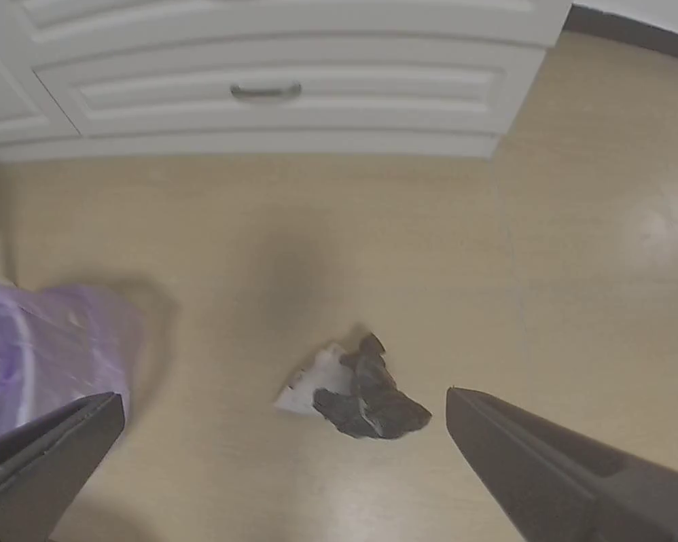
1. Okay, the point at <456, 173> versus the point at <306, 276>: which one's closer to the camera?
The point at <306, 276>
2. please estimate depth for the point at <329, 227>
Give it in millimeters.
579 millimetres
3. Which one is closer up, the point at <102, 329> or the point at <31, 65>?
The point at <102, 329>
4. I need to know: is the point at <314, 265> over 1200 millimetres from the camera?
No
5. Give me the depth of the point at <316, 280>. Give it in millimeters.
542 millimetres
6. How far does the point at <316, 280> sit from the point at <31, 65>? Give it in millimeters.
598 millimetres
